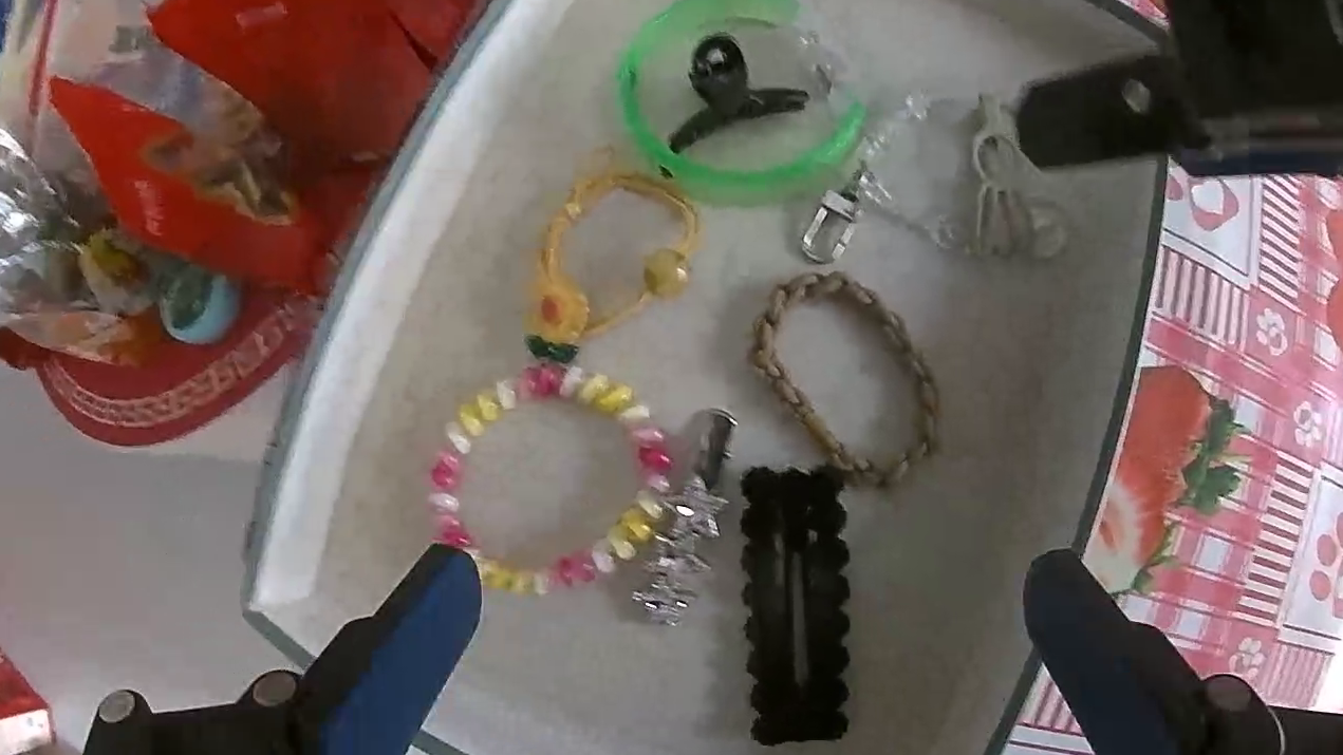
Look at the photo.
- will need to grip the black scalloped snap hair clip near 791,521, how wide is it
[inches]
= 1.1
